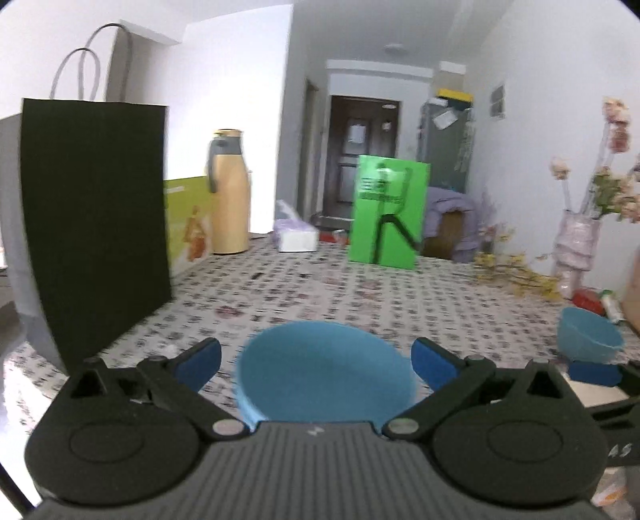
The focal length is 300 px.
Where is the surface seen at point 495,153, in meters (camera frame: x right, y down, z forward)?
(1.608, -1.018, 2.203)

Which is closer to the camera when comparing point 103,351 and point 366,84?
point 103,351

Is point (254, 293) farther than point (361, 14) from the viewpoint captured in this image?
No

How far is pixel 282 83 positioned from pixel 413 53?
2189mm

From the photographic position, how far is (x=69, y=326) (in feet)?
0.910

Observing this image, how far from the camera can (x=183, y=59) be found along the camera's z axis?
2.747 m

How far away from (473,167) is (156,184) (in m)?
3.273

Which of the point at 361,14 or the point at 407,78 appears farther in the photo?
the point at 407,78

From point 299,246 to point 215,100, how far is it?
2940mm

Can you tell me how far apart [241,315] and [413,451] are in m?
0.469

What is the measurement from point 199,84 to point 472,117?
318.8cm

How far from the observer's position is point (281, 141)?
303.8 cm

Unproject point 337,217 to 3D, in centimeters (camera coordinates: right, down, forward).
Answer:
(36.9, -89.5, 535.3)

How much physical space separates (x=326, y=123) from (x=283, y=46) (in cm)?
232.5

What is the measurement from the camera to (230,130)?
0.695 meters

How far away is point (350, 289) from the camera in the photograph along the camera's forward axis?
0.637 m

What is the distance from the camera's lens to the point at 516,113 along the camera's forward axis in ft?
5.607

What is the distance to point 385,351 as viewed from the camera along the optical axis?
28.7 cm

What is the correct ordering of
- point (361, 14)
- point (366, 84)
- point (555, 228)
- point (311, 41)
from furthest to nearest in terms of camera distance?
point (366, 84) → point (311, 41) → point (361, 14) → point (555, 228)

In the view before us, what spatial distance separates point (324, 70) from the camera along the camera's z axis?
4.200 meters

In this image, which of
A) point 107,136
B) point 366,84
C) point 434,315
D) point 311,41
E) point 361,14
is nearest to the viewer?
point 107,136

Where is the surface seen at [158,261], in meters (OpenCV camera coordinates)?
(-0.270, -0.009, 0.460)

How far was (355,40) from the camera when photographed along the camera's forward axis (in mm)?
3257
